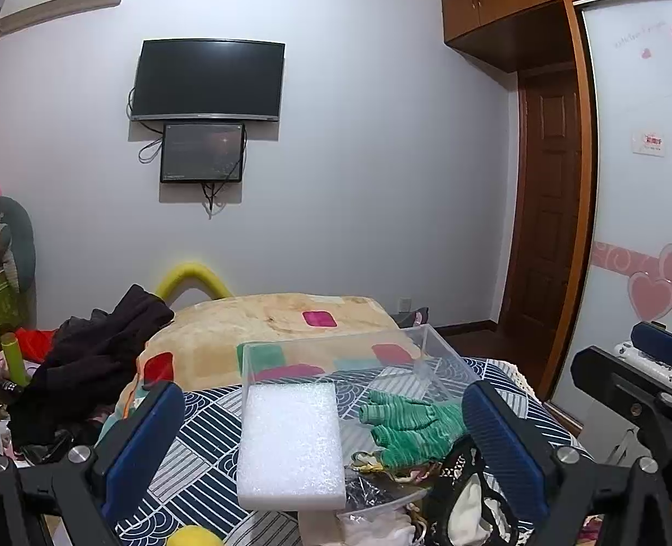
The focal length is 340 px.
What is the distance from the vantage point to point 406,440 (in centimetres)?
24.2

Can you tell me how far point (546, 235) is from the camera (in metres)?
1.926

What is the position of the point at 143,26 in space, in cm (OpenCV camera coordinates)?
(-97.2, -129.0, 116.0)

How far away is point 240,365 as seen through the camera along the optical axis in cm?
66.5

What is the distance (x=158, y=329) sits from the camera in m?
0.810

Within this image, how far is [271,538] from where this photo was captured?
8.69 inches

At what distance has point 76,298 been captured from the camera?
4.475ft

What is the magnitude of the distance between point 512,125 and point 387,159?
3.840ft

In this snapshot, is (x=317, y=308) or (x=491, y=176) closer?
(x=317, y=308)

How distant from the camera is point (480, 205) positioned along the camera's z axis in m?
2.172

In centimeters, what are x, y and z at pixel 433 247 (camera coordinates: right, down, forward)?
(63.0, -16.7, 210.1)

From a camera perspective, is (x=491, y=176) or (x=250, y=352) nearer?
(x=250, y=352)

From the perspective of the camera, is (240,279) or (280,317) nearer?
(280,317)

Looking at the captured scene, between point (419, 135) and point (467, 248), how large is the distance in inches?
33.21

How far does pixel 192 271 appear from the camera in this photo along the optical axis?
155.3 cm

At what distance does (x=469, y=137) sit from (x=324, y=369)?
6.909 ft

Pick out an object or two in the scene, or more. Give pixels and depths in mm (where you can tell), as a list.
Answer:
- door [542, 209]: 1945 mm
- clear plastic box [428, 343]
- blue-and-white patterned cloth [199, 427]: 345 mm
- white foam block [291, 446]: 225 mm
- black-trimmed white garment [471, 520]: 203 mm
- green knit glove [411, 427]: 257 mm

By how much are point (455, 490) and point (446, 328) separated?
221.3 centimetres
